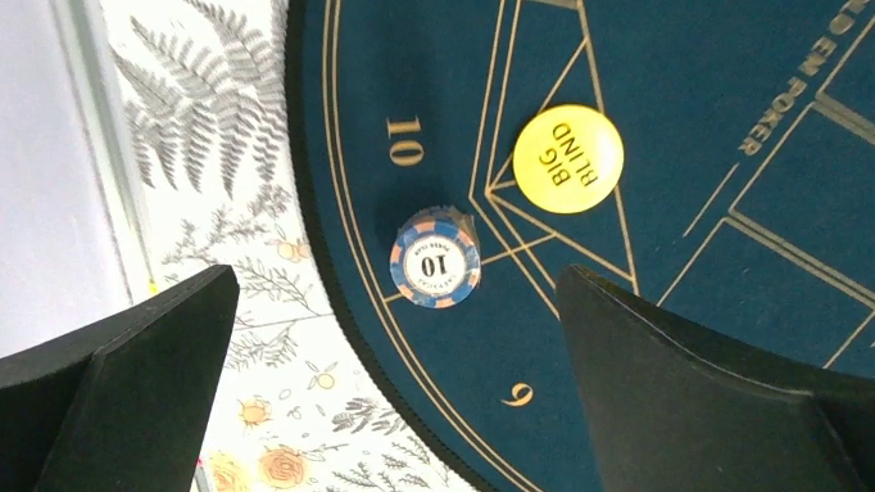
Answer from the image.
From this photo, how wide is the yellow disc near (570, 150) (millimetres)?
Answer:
50 mm.
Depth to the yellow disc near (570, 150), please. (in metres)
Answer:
0.257 m.
